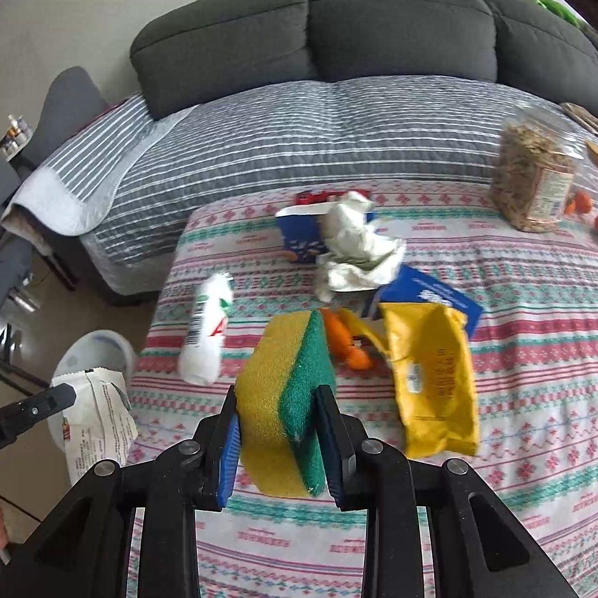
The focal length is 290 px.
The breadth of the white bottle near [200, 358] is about 3 cm.
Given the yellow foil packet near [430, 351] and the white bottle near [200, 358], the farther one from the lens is the white bottle.
